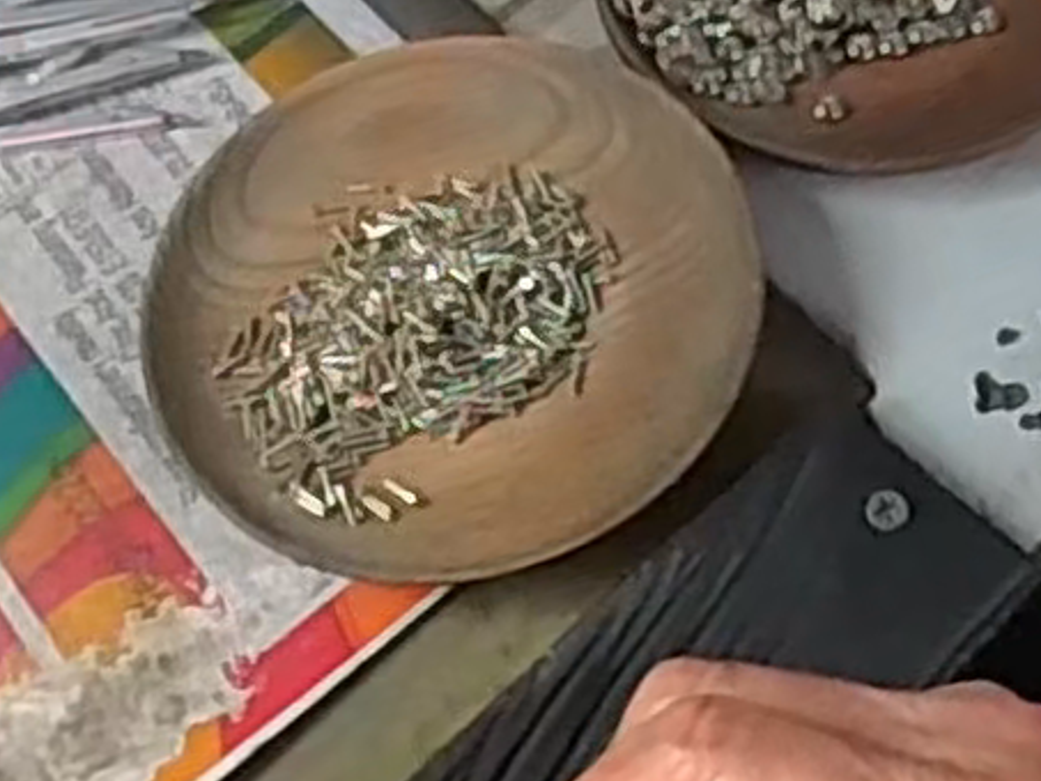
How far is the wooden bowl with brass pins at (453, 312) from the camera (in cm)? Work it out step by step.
Edges: (140, 308), (766, 308)
True size ~ 12.3 cm
Apparent size = 766 - 140 = 626 px
Focal length ~ 1610 px
Depth = focal length * true size / apparent size = 1610 * 12.3 / 626 = 31.6 cm
